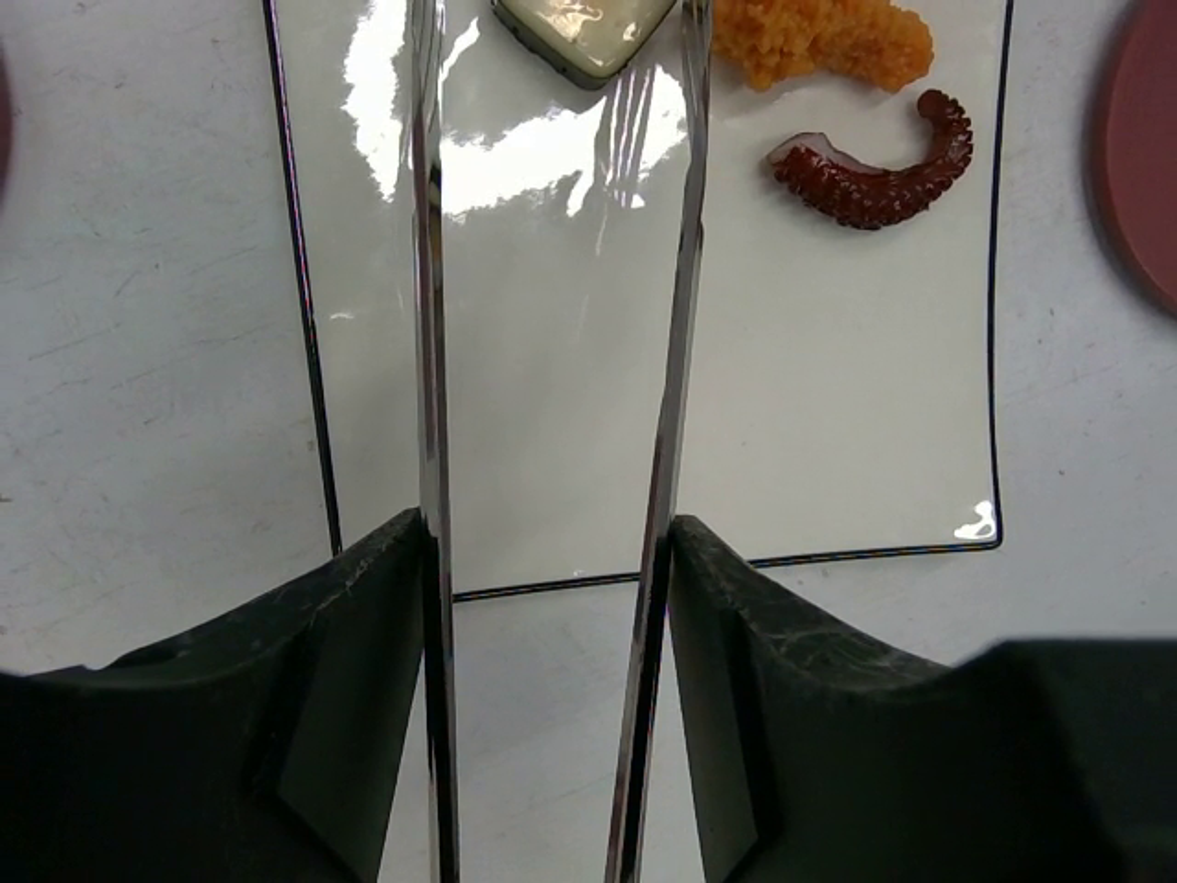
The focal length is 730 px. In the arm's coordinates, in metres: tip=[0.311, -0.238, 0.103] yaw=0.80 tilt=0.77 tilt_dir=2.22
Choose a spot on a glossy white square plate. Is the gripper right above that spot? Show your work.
Glossy white square plate: at (839, 422)
Spot straight below the gripper: (523, 469)
Error right in the picture: about 0.105 m
Error up in the picture: about 0.014 m
Picture right, in the arm's axes = (cos(yaw), sin(yaw)) = (cos(0.80), sin(0.80)) = (0.697, 0.717)
Picture up, in the arm's axes = (-sin(yaw), cos(yaw)) = (-0.717, 0.697)
Move = error right * picture right + error up * picture up = 0.105 * (0.697, 0.717) + 0.014 * (-0.717, 0.697) = (0.063, 0.085) m
New position = tip + move = (0.311, -0.238) + (0.063, 0.085) = (0.374, -0.153) m
Length of the move = sqrt(0.063^2 + 0.085^2) = 0.106 m
Lined up (within 0.02 m)? 0.106 >= 0.02, so no
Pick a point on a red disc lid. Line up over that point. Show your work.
Red disc lid: at (1133, 155)
Spot straight below the gripper: (523, 469)
Error right in the picture: about 0.207 m
Error up in the picture: about 0.103 m
Picture right, in the arm's axes = (cos(yaw), sin(yaw)) = (cos(0.80), sin(0.80)) = (0.697, 0.717)
Picture up, in the arm's axes = (-sin(yaw), cos(yaw)) = (-0.717, 0.697)
Move = error right * picture right + error up * picture up = 0.207 * (0.697, 0.717) + 0.103 * (-0.717, 0.697) = (0.070, 0.220) m
New position = tip + move = (0.311, -0.238) + (0.070, 0.220) = (0.381, -0.018) m
Length of the move = sqrt(0.070^2 + 0.220^2) = 0.231 m
Already lined up (within 0.02 m)? 0.231 >= 0.02, so no
